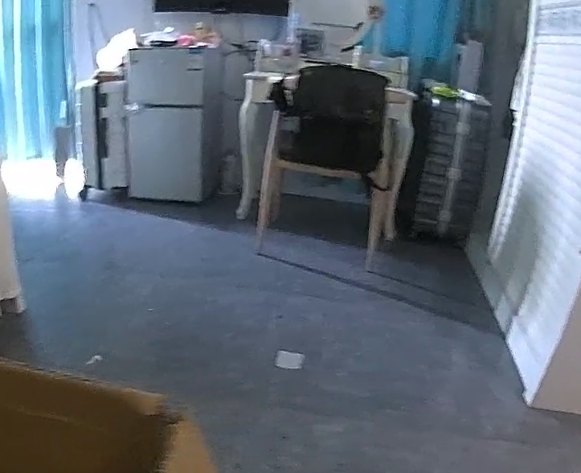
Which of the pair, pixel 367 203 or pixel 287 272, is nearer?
pixel 287 272

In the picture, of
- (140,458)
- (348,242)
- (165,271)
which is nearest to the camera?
(140,458)

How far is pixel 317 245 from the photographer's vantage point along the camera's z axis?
84.65 inches

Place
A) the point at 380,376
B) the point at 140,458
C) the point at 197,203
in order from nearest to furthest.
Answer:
1. the point at 140,458
2. the point at 380,376
3. the point at 197,203

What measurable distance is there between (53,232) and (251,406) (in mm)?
1441

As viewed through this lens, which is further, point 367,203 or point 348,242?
point 367,203

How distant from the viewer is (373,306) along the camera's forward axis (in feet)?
5.628

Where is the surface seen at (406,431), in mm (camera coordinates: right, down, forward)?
(300, 470, 1147)

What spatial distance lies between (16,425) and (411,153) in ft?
7.245

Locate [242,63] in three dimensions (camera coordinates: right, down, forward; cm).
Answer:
(-23.1, -94.4, 256.0)

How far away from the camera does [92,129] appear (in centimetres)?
237.7

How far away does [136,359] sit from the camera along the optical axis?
1.297 m

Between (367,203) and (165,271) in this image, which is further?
(367,203)

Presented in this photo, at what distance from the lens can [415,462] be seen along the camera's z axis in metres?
1.047

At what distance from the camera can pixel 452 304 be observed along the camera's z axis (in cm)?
180.6

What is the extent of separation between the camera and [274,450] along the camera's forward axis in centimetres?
104.6

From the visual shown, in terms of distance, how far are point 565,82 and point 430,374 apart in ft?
3.387

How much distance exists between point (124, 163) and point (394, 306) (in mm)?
1538

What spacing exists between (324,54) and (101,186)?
1331mm

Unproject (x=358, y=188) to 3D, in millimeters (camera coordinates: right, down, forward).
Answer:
(374, -271, 2737)

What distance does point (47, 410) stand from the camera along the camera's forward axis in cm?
32.0

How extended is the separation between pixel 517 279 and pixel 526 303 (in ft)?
0.487

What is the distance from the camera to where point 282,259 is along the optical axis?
1987 millimetres
